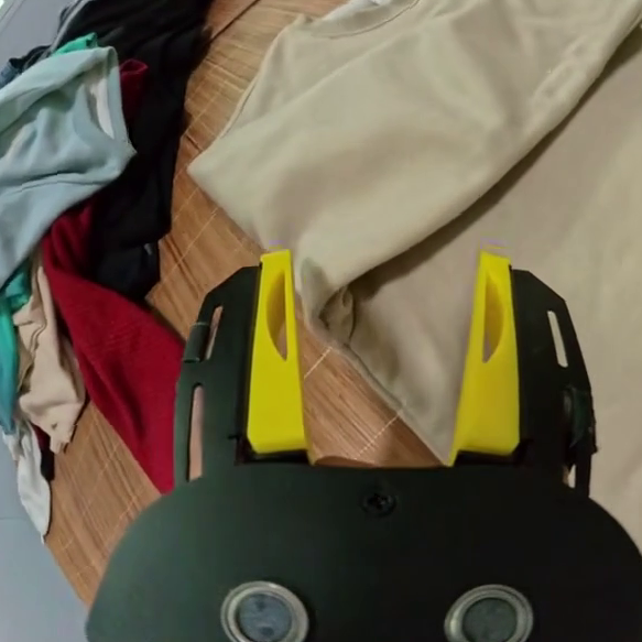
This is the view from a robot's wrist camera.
Input: So how far away from us is point (163, 80) in this picture? Tell me briefly.
Output: Approximately 43.5 centimeters.
Input: So how far away from us is point (156, 466) in this picture? Tell me briefly.
Output: Approximately 32.8 centimeters.
Input: So how far away from us is point (374, 64) in this picture? Tell me briefly.
Output: Approximately 24.6 centimeters.
Input: So how far away from us is point (279, 226) in this picture? Tell me briefly.
Output: Approximately 29.0 centimeters.
Input: So how far away from us is point (368, 377) in this picture? Tell me briefly.
Output: Approximately 25.1 centimeters.
Input: So how far away from us is point (166, 404) in this picture? Tell me briefly.
Output: Approximately 32.7 centimeters.
Input: Guess how far point (422, 182) is from the lens. Answer in a sentence.
Output: It's 22.6 centimeters away.
